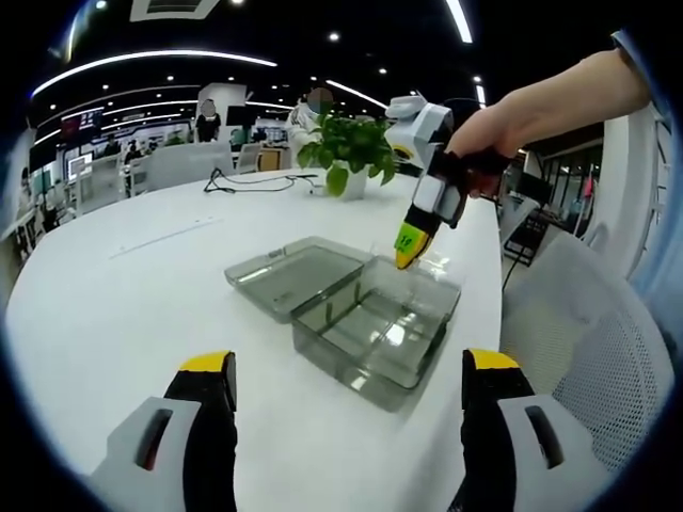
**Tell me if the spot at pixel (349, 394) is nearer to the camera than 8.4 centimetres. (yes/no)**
no

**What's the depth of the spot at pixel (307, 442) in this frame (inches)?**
4.6 inches

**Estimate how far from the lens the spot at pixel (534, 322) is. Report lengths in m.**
0.218 metres

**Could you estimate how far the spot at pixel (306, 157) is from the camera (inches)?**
25.1 inches

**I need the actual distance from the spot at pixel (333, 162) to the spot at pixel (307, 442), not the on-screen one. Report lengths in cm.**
67.0 centimetres

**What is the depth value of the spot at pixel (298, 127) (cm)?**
137.4 centimetres

